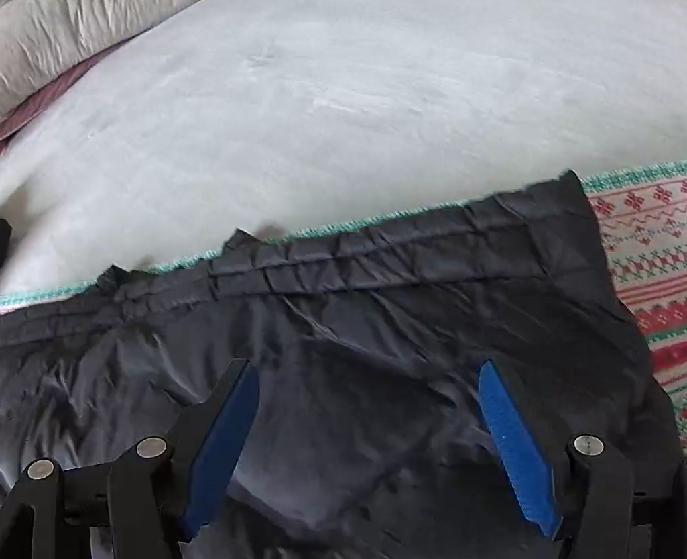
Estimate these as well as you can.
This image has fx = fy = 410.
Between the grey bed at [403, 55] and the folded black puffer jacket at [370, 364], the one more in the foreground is the folded black puffer jacket.
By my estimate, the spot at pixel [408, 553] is 16.2 cm from the camera.
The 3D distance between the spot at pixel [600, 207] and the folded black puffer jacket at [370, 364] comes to 21.2 cm.
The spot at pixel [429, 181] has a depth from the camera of 32.9 cm.
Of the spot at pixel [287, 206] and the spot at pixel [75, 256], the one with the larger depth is the spot at pixel [75, 256].
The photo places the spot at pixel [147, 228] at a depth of 39.5 cm.
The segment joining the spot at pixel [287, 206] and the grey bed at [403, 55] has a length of 26.7 cm.
